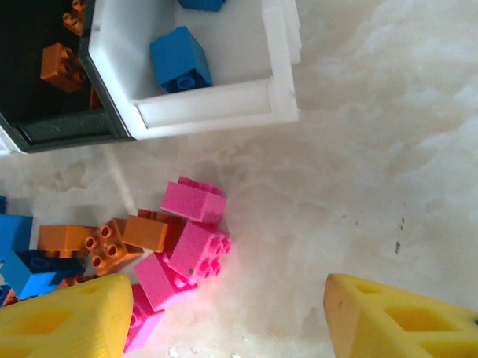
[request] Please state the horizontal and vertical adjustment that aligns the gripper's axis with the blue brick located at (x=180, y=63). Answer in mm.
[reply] 33 mm to the left, then 47 mm up.
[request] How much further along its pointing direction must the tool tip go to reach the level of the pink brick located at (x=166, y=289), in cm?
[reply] About 7.2 cm.
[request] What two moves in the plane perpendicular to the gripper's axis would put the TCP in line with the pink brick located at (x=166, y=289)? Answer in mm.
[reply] 38 mm to the left, then 75 mm down.
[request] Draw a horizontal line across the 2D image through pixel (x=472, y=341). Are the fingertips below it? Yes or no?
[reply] No.
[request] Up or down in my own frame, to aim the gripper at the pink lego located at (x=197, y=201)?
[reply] Down.
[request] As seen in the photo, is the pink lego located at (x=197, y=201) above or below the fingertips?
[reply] Above.
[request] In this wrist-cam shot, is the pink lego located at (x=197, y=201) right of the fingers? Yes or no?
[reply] No.
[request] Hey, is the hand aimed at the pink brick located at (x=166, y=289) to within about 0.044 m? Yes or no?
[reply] No.
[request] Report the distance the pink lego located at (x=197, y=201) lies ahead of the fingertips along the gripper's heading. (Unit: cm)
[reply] About 9.9 cm.
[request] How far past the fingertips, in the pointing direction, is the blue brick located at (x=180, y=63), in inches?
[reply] About 6.4 in.
